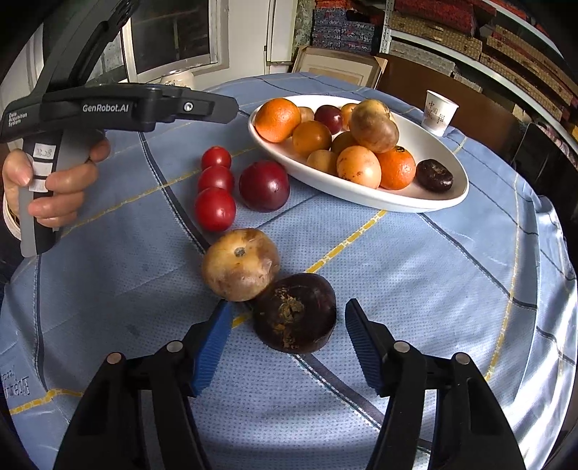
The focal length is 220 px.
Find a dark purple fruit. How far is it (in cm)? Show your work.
Location: (296, 310)
Edge pixels: (253, 319), (336, 309)
Apparent size = sqrt((336 - 253)**2 + (319 - 309)**2) = 84 px
Actual size ~ 4.3 cm
Distance = focal length * actual size / apparent size = 220 * 4.3 / 84 = 11.3 cm
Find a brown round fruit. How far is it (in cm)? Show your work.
Location: (241, 263)
Edge pixels: (211, 289), (270, 239)
Apparent size = sqrt((270 - 211)**2 + (289 - 239)**2) = 77 px
Actual size ~ 4.3 cm
Distance = focal length * actual size / apparent size = 220 * 4.3 / 77 = 12.3 cm
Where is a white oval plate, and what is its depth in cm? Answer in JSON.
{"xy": [418, 141], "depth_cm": 25.7}
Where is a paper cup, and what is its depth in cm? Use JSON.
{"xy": [438, 110], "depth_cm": 30.5}
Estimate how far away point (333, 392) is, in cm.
10.0
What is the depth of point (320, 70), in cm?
112.5
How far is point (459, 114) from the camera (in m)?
0.754
